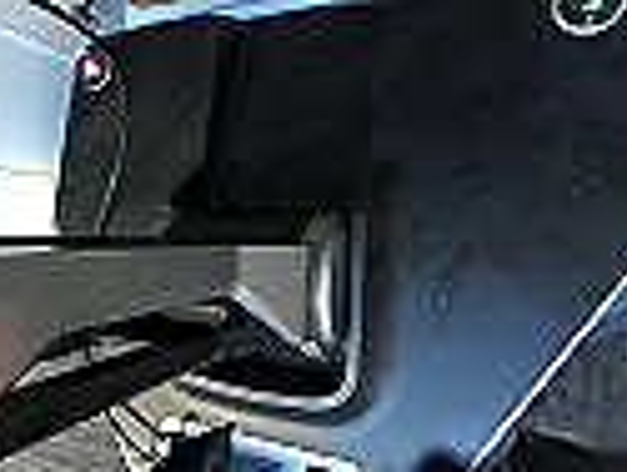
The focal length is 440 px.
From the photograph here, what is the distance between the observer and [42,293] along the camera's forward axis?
0.477ft

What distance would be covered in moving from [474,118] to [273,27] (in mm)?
281

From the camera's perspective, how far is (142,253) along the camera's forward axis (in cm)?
18.9

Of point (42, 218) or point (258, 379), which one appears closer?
point (258, 379)

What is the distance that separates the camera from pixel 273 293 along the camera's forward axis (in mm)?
294

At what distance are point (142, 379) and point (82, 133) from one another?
1.569ft

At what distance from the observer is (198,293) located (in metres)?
0.228

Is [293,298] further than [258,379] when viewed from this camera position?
No

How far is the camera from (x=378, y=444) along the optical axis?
1.279 ft

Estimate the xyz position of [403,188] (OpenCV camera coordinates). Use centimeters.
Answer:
(8.4, -4.4, 41.1)

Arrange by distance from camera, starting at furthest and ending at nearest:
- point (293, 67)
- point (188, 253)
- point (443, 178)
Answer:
point (293, 67), point (443, 178), point (188, 253)

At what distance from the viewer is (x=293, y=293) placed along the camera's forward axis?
1.032ft

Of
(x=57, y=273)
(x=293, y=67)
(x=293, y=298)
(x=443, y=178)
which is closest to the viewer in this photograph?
(x=57, y=273)

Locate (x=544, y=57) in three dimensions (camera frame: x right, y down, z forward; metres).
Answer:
(0.198, -0.153, 0.382)

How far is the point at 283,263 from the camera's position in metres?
0.303

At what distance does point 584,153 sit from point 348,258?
8.26 inches

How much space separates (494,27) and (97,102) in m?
0.476

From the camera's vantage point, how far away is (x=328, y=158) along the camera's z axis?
18.68 inches

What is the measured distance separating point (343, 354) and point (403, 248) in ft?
0.370

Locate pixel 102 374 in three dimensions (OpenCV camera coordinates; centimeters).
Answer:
(-9.1, 5.9, 18.4)

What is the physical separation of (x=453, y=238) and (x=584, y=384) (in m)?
0.385

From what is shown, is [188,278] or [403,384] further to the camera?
[403,384]

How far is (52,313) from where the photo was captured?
5.84 inches
